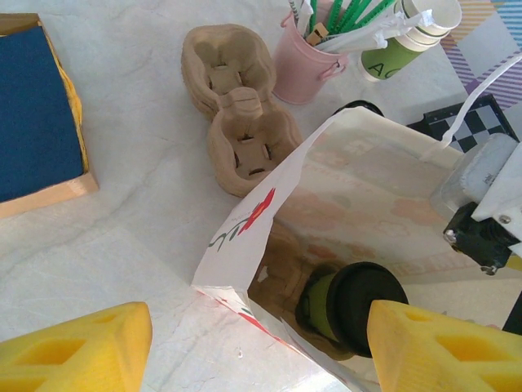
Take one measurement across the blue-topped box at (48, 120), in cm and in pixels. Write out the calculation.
Real size ~ 19.4 cm
Endpoints: (48, 37), (48, 205)
Apparent size = 205 - 37 = 168 px
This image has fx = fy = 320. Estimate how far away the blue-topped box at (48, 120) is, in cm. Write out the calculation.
Depth = focal length * real size / apparent size = 320 * 19.4 / 168 = 37.0 cm
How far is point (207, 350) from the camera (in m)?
0.36
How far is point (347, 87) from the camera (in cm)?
54.1
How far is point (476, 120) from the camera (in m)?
0.55
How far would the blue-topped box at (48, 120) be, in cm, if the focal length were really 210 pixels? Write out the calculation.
Depth = focal length * real size / apparent size = 210 * 19.4 / 168 = 24.2 cm
